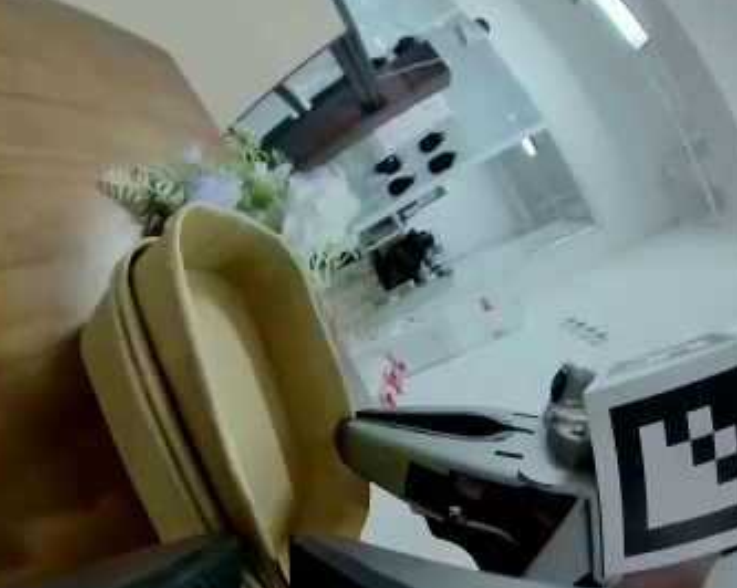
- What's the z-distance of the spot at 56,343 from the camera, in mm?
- 100 mm
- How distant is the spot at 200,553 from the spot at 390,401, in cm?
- 138.6 cm
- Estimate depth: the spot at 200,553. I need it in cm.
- 6.2 cm
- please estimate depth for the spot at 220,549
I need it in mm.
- 68 mm
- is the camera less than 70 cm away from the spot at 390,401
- no
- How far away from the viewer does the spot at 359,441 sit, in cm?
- 16.2 cm
